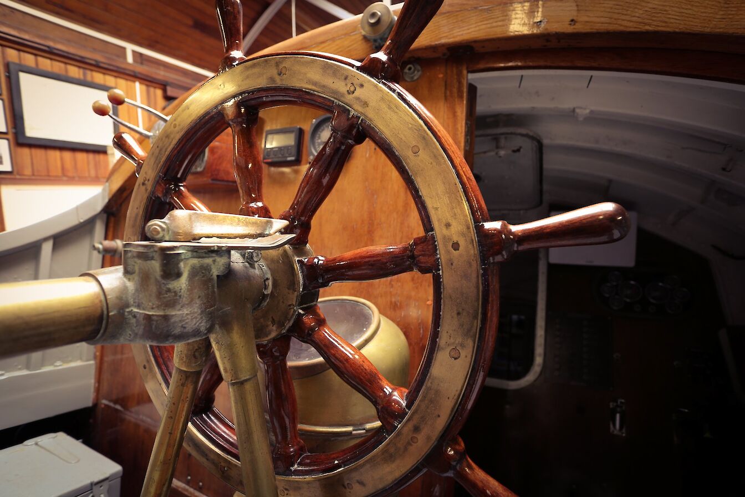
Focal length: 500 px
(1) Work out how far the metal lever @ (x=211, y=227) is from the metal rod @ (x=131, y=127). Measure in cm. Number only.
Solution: 48.9
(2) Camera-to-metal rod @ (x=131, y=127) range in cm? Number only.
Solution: 89.1
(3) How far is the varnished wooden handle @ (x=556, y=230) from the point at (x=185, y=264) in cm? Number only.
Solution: 38.1
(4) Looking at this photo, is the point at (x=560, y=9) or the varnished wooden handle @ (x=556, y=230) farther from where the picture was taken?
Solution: point at (x=560, y=9)
